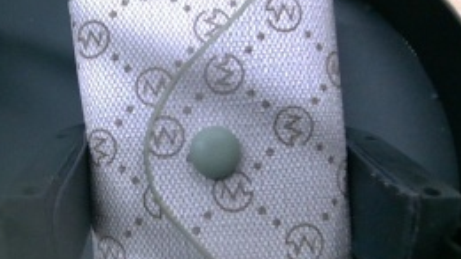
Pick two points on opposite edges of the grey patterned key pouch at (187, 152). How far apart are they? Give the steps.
Actual span: about 5.5 cm
Edges: (90, 161), (343, 138)
Span in pixels = sqrt((343 - 90)^2 + (161 - 138)^2) = 254 px
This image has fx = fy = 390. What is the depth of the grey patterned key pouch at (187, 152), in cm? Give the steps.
Depth = focal length * actual span / span in pixels = 390 * 5.5 / 254 = 8.4 cm
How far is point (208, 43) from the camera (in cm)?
7.9
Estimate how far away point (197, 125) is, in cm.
7.9
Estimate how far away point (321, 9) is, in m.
0.080
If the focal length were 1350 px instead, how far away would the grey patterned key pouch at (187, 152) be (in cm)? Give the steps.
Depth = focal length * actual span / span in pixels = 1350 * 5.5 / 254 = 29.2 cm
